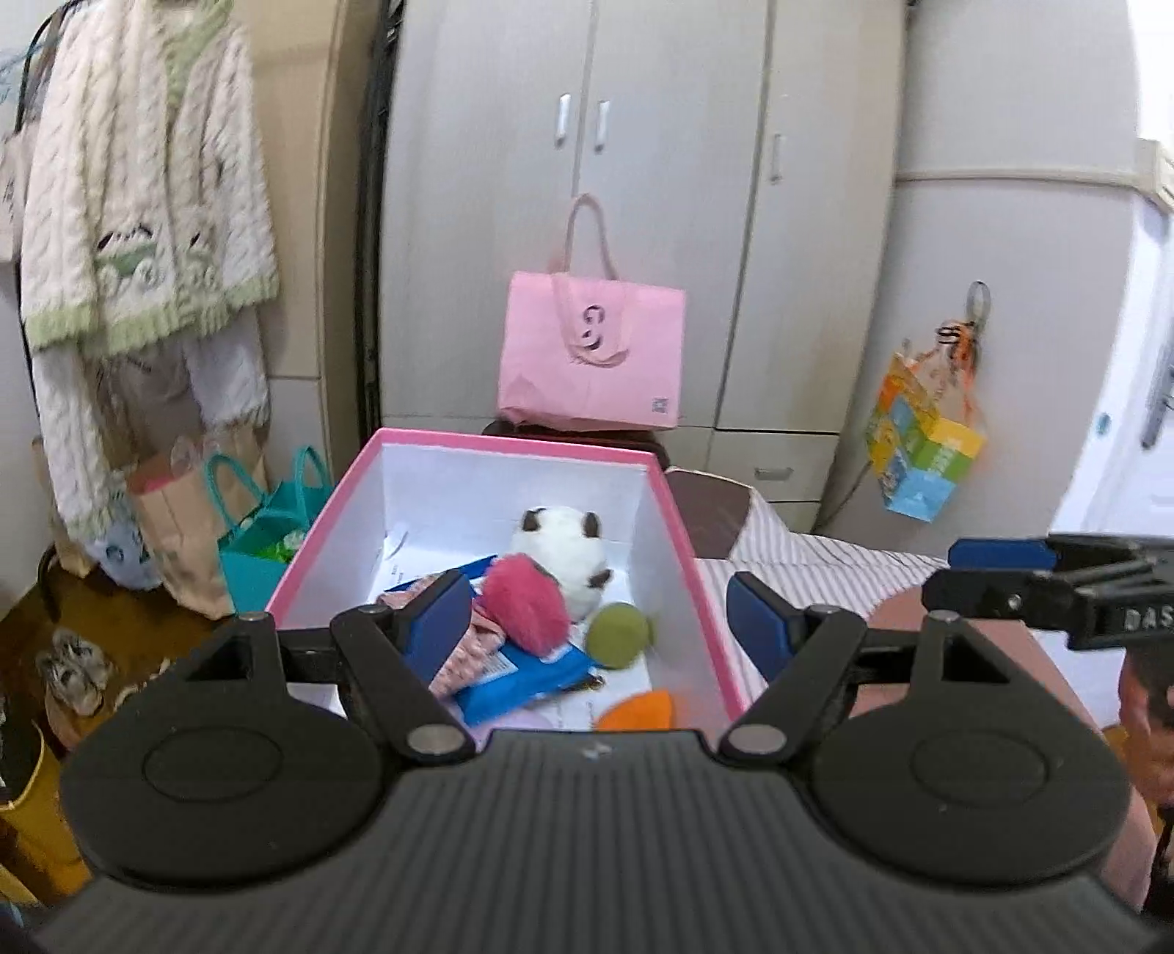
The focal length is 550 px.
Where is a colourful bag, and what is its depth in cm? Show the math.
Position in the image: (593, 349)
Endpoints: (507, 307), (684, 318)
Apparent span = √((684 - 507)² + (318 - 307)²) = 177 px
Actual span ≈ 30.7 cm
Distance from the camera = focal length · actual span / apparent span = 550 · 30.7 / 177 = 95.4 cm
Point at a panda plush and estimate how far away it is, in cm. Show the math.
Position in the image: (560, 538)
Endpoints: (532, 509), (603, 589)
Apparent span = √((603 - 532)² + (589 - 509)²) = 107 px
Actual span ≈ 7.2 cm
Distance from the camera = focal length · actual span / apparent span = 550 · 7.2 / 107 = 37.0 cm
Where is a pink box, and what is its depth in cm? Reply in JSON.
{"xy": [425, 501], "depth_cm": 39.3}
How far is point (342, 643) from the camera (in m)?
0.08
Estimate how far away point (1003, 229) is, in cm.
68.3
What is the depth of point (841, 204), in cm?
96.5
